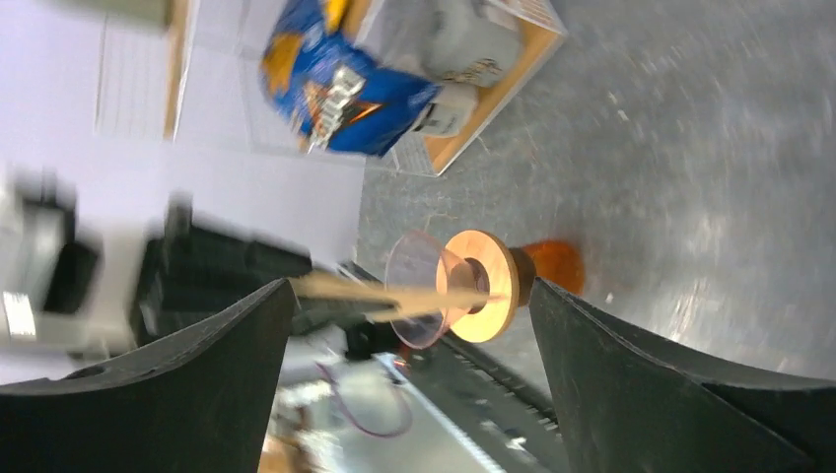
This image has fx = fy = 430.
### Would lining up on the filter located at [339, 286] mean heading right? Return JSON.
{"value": false}

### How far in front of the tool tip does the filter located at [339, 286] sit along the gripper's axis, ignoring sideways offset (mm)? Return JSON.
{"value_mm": 46}

